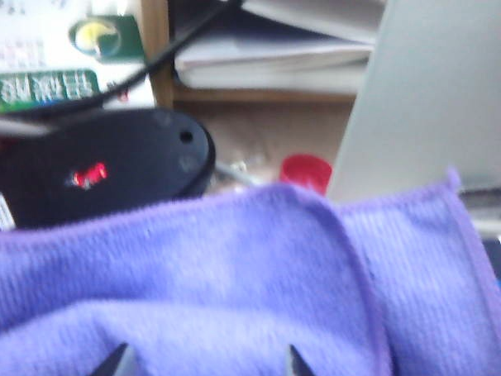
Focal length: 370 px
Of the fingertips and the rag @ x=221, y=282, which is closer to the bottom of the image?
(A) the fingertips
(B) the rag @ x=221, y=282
A
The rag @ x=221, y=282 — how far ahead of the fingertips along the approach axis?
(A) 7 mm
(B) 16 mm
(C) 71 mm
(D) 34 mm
D
